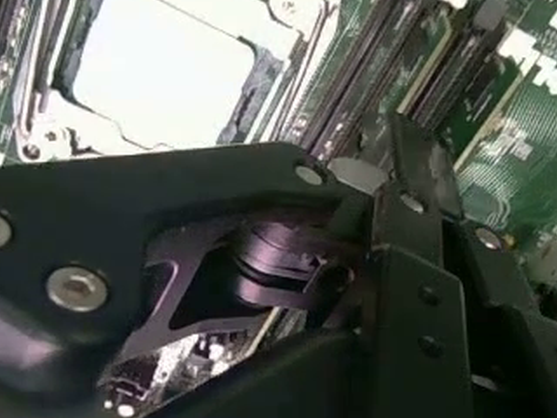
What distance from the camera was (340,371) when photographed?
0.271 ft

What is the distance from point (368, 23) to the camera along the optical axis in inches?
7.30

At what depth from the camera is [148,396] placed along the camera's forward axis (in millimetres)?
274

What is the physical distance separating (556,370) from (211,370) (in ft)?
0.627

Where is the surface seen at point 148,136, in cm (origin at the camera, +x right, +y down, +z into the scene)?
(-3.8, -2.1, 20.9)

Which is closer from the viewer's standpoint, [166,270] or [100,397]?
[100,397]

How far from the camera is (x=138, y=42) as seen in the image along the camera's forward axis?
19.3 cm

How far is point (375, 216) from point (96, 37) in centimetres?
11.1

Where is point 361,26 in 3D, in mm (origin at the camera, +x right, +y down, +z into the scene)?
(23, -50, 188)

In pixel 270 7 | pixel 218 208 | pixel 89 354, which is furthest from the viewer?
pixel 270 7

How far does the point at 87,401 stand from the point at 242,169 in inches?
1.80

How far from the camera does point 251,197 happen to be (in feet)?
0.343

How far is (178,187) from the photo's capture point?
98mm

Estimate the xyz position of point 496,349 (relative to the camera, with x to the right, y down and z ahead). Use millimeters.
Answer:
(33, 21, 100)

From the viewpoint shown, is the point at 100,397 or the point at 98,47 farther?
the point at 98,47

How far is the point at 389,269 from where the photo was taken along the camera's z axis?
0.096 metres

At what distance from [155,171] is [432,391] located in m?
0.048

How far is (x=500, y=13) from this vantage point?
0.164 m

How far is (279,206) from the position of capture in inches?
4.30

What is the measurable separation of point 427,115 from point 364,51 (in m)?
0.026

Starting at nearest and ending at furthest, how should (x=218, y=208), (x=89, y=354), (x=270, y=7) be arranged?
(x=89, y=354) < (x=218, y=208) < (x=270, y=7)

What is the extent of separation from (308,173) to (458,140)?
7.2 centimetres

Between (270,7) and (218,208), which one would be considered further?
(270,7)
